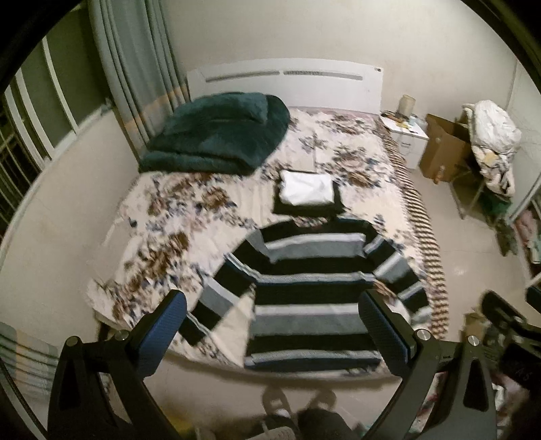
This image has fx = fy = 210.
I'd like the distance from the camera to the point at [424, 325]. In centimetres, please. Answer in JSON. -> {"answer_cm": 55.0}
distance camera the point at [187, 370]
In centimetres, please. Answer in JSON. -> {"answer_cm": 90.1}
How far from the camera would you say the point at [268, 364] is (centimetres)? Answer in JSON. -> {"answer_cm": 57.6}
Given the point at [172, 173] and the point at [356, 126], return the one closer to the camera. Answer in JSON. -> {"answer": "point at [172, 173]"}
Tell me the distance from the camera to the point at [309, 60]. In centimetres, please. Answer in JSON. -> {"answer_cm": 127.5}
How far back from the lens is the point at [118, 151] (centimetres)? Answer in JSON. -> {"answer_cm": 115.8}
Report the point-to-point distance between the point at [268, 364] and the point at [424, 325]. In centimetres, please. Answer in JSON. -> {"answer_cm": 58.7}
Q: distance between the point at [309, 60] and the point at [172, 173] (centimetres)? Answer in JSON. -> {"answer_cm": 142.1}
